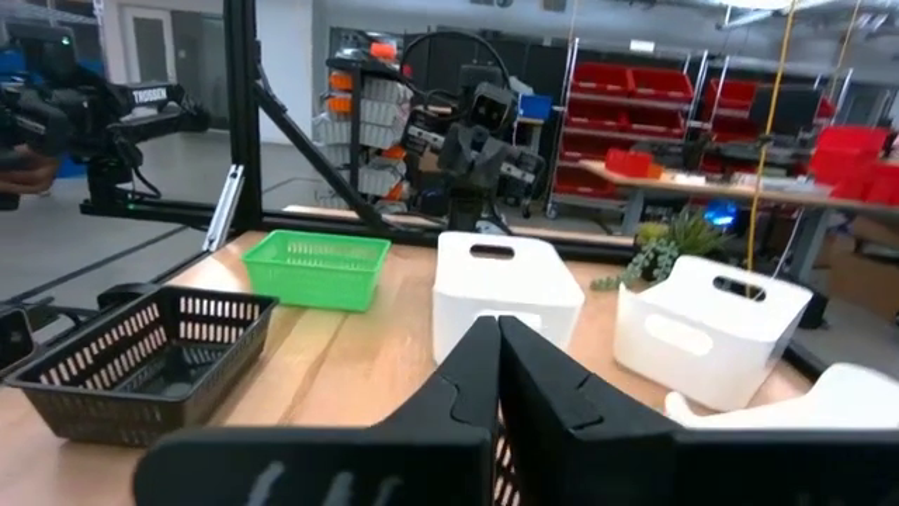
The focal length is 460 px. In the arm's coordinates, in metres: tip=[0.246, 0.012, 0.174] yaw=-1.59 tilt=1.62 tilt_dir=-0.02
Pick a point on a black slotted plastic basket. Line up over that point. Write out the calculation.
Black slotted plastic basket: pixel (135, 380)
Spot straight below the gripper: below the picture
Gap right in the picture ≈ -0.246 m
Gap up in the picture ≈ 0.208 m
Picture right, in the arm's axes = (cos(yaw), sin(yaw)) = (cos(-1.59), sin(-1.59)) = (-0.019, -1.000)
Picture up, in the arm's axes = (-sin(yaw), cos(yaw)) = (1.000, -0.019)
Move = gap right × picture right + gap up × picture up = -0.246 × (-0.019, -1.000) + 0.208 × (1.000, -0.019) = (0.213, 0.242) m
Target = tip + move = (0.246, 0.012) + (0.213, 0.242) = (0.459, 0.254) m
Distance to move = √(0.213² + 0.242²) = 0.322 m
Lined up before moving (within 0.02 m)? 0.322 ≥ 0.02, so no
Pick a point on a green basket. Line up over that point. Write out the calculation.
Green basket: pixel (313, 269)
Spot straight below the gripper: below the picture
Gap right in the picture ≈ -0.147 m
Gap up in the picture ≈ 0.355 m
Picture right, in the arm's axes = (cos(yaw), sin(yaw)) = (cos(-1.59), sin(-1.59)) = (-0.019, -1.000)
Picture up, in the arm's axes = (-sin(yaw), cos(yaw)) = (1.000, -0.019)
Move = gap right × picture right + gap up × picture up = -0.147 × (-0.019, -1.000) + 0.355 × (1.000, -0.019) = (0.358, 0.140) m
Target = tip + move = (0.246, 0.012) + (0.358, 0.140) = (0.604, 0.152) m
Distance to move = √(0.358² + 0.140²) = 0.384 m
Lined up before moving (within 0.02 m)? 0.384 ≥ 0.02, so no
